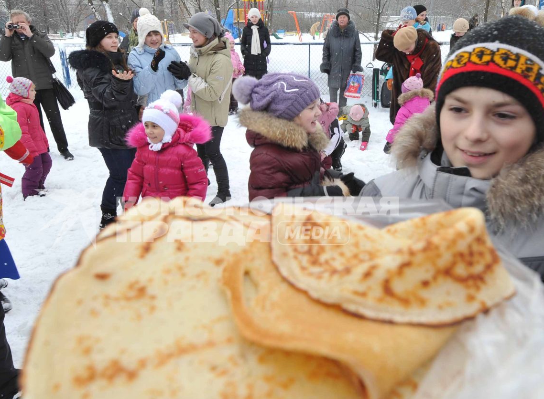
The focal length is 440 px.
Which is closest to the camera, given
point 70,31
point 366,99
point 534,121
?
point 534,121

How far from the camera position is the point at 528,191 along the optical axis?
4.12 ft

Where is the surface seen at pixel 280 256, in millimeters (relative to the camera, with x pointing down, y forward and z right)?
(86, 661, 11)

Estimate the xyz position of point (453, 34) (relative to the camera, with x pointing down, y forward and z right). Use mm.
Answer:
(-3723, 10753, 4053)

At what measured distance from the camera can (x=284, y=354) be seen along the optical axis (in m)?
0.53

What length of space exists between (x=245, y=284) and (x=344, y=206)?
406mm

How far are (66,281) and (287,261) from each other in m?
0.31

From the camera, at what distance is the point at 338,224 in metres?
0.74

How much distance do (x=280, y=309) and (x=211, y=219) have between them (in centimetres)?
21

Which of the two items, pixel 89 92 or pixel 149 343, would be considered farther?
pixel 89 92

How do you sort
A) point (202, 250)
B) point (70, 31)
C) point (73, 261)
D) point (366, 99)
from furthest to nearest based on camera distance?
point (70, 31) > point (366, 99) > point (73, 261) > point (202, 250)

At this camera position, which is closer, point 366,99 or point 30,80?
point 30,80

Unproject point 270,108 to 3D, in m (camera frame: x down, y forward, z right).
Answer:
(-0.58, 2.85, -0.02)

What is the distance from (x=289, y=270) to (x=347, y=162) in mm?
6569

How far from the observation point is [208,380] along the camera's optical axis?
19.9 inches

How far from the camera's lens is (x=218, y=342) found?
1.78 ft

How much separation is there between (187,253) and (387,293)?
287mm

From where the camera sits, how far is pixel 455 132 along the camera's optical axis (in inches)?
55.5

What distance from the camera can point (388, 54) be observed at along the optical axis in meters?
7.20

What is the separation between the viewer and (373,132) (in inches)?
352

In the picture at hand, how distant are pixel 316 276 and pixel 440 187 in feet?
3.07

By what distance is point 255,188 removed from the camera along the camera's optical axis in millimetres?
2799
